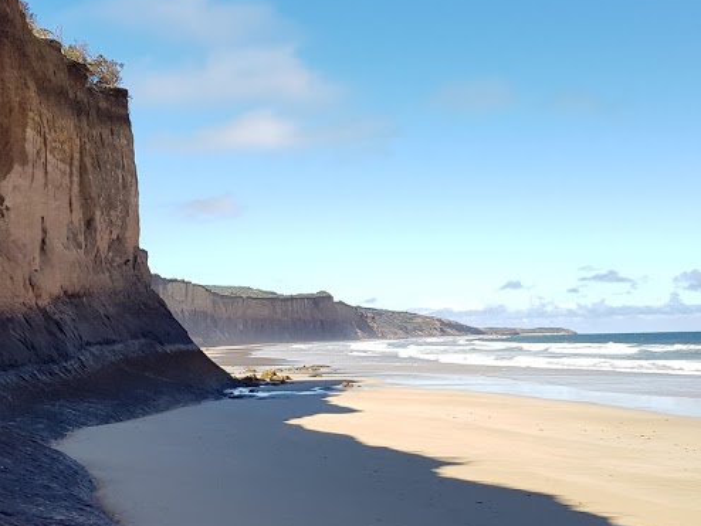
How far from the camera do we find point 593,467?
1134 cm

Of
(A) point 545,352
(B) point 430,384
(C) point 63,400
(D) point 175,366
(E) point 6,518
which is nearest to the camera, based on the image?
(E) point 6,518

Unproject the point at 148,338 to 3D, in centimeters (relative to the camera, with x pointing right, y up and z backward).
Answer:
(-466, -175, -1971)

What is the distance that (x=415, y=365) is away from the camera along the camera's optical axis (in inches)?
1734

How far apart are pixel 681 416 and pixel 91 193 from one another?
1368 centimetres

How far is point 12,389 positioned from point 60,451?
7.63ft

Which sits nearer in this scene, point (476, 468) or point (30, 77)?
point (476, 468)

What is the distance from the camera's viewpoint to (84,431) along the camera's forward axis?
12962 millimetres

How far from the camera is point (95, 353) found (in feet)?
54.5

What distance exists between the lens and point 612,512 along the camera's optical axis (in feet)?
27.5

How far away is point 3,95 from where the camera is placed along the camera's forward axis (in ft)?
47.4

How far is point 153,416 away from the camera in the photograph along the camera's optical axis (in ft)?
52.3

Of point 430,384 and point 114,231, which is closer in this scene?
point 114,231

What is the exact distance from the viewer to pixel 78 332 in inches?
648

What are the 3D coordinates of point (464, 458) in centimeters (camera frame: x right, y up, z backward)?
(160, -274, -1181)

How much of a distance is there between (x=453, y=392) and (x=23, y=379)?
15.5 metres

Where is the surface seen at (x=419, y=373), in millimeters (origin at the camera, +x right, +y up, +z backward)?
(2964, -4766, -36412)

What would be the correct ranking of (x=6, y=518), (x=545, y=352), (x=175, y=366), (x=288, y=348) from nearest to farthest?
(x=6, y=518), (x=175, y=366), (x=545, y=352), (x=288, y=348)

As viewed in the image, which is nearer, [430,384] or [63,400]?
[63,400]

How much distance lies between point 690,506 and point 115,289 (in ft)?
46.2

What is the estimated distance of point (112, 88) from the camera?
2098cm

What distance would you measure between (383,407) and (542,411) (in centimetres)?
366

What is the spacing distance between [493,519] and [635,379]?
79.1ft
